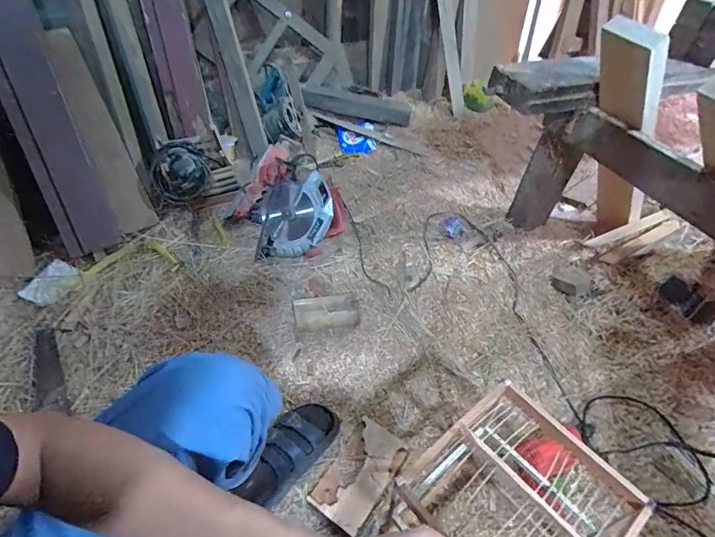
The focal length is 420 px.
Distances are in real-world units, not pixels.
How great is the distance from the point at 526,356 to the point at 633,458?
0.291 meters

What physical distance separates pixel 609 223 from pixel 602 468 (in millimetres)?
826

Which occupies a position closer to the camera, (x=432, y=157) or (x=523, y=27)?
(x=432, y=157)

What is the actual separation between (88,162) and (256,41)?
0.865 metres

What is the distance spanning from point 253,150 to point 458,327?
3.325 ft

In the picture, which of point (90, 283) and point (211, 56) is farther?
point (211, 56)

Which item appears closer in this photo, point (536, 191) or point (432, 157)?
point (536, 191)

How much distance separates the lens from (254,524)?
0.934ft

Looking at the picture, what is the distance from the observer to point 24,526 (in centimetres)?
33.4

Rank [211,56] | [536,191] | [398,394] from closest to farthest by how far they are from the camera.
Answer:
[398,394]
[536,191]
[211,56]

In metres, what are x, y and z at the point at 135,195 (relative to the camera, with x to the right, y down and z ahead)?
(-0.654, -0.213, 1.229)

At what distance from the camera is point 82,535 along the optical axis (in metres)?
0.347

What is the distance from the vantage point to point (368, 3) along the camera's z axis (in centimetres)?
165.7

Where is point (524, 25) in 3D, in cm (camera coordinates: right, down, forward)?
(83.2, -121.4, 208.4)

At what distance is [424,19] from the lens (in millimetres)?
1741

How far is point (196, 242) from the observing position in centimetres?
120.3

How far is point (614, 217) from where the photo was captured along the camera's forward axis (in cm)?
114.5

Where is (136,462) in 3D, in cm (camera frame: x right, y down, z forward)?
(-16.7, 14.7, 31.7)

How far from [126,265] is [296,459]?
0.727m

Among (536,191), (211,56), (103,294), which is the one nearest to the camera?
(103,294)

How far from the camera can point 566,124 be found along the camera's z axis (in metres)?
1.017

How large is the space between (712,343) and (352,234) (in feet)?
3.031

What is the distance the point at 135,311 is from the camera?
105.4 centimetres
